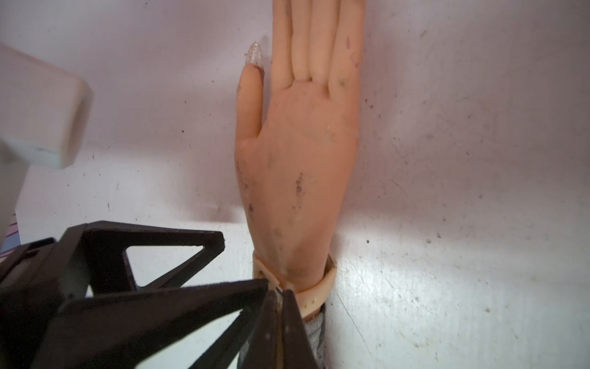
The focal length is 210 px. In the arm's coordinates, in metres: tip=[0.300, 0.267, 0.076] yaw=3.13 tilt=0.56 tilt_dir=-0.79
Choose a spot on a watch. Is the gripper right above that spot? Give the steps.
Watch: pixel (319, 291)
Going straight down, the gripper lands at: (304, 279)
Gap right in the image ~ 0.005 m
Gap up in the image ~ -0.011 m
Image right, in the arm's axes = (cos(yaw), sin(yaw)) = (cos(3.13), sin(3.13)) = (-1.000, 0.012)
Image up, in the arm's axes = (-sin(yaw), cos(yaw)) = (-0.012, -1.000)
Move = gap right * image right + gap up * image up = 0.005 * (-1.000, 0.012) + (-0.011) * (-0.012, -1.000) = (-0.005, 0.011) m
Goal = tip + move = (0.300, 0.267) + (-0.005, 0.011) = (0.295, 0.278) m
Length of the move = sqrt((-0.005)**2 + 0.011**2) = 0.012 m
Lined up (within 0.02 m)? 0.012 < 0.02, so yes
